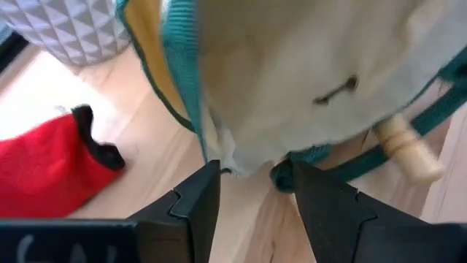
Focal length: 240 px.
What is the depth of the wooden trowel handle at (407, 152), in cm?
12.3
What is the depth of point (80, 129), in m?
0.157
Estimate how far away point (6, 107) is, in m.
0.242
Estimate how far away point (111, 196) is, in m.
0.185
